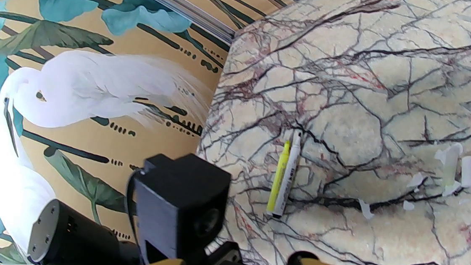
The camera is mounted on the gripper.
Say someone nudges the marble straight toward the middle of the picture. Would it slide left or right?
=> left
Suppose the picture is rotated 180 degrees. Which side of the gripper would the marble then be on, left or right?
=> left
